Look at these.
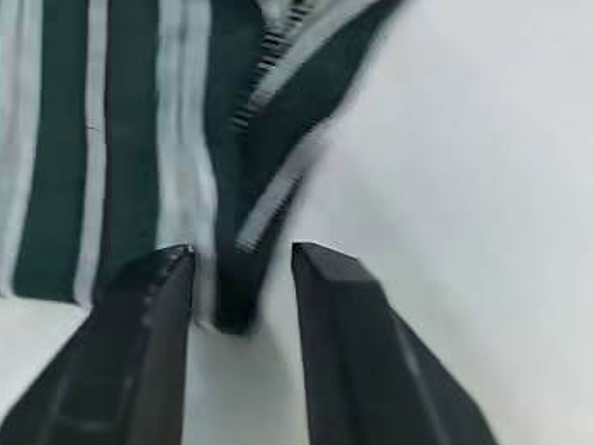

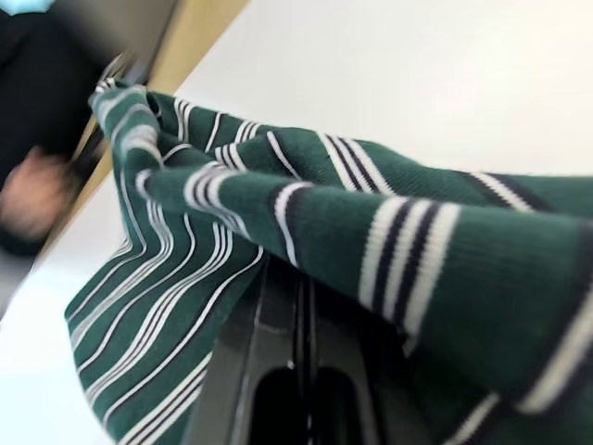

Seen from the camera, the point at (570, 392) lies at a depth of 5.0 cm.
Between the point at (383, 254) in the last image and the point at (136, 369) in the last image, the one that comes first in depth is the point at (383, 254) in the last image.
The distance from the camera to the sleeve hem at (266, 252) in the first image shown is 10.9 cm.
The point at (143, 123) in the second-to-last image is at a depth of 11.8 cm.
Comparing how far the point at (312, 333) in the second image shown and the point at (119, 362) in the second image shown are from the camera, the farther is the point at (119, 362) in the second image shown.
